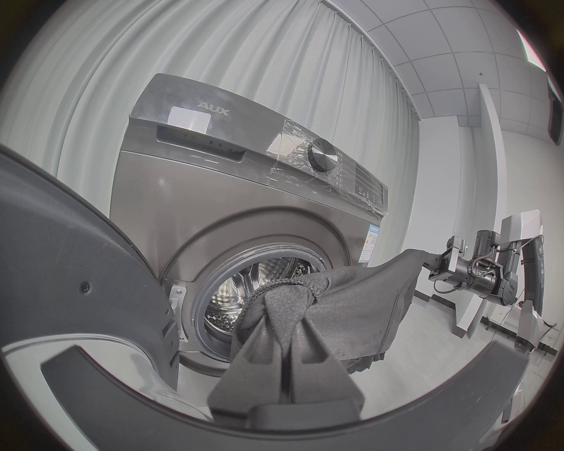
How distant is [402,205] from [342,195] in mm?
2026

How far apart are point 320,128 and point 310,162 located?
0.83m

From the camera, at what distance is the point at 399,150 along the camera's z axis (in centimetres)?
141.0

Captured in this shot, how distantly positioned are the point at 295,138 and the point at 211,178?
0.479ft

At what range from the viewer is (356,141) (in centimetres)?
103.1

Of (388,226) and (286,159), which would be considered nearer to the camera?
(286,159)

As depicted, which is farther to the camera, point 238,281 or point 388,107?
point 388,107

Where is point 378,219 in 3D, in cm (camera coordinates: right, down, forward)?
(27.7, -1.7, 39.3)

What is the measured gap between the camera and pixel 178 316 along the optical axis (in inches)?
8.10

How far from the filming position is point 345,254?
35.8 cm

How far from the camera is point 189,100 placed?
0.14m

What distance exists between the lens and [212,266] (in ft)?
0.73

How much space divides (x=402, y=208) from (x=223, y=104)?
7.514ft

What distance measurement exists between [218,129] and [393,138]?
6.331ft

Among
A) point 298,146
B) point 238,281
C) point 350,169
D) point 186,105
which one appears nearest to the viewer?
point 186,105

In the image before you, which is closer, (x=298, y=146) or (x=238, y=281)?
(x=298, y=146)

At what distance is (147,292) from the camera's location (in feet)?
0.36

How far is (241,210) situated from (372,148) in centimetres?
142.4

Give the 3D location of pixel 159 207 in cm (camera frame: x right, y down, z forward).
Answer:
(-15.8, -2.3, 16.5)

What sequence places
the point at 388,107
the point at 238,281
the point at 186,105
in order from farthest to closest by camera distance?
1. the point at 388,107
2. the point at 238,281
3. the point at 186,105

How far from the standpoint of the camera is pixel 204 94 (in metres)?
0.15

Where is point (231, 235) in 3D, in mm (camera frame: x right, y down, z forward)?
(-77, 15, 227)

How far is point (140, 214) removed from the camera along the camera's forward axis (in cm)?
15.5
